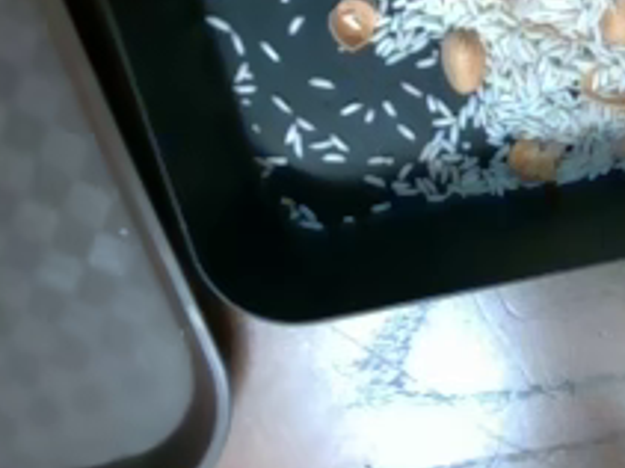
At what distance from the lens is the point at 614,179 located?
263 millimetres

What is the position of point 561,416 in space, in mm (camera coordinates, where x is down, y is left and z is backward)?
(57, -79, -303)

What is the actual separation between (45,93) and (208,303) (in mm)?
79

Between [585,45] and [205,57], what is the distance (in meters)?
0.104

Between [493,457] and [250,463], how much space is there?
0.080 m

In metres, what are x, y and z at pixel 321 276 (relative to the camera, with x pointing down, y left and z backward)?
(0.012, -0.003, -0.275)

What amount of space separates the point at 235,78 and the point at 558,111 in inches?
3.58

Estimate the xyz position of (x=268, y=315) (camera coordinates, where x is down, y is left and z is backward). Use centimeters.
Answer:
(2.1, 1.1, -25.8)

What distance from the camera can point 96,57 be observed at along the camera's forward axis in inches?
10.93

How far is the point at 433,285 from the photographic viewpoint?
25.8cm

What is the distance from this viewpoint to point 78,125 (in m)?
0.287

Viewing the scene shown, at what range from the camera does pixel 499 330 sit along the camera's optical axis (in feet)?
0.964

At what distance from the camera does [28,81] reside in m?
0.284

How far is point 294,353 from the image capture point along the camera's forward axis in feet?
1.013

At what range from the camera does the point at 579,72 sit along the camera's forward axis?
253 millimetres

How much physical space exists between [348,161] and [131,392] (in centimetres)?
10.7

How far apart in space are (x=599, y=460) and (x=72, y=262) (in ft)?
0.579

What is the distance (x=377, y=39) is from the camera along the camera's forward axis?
0.260 meters
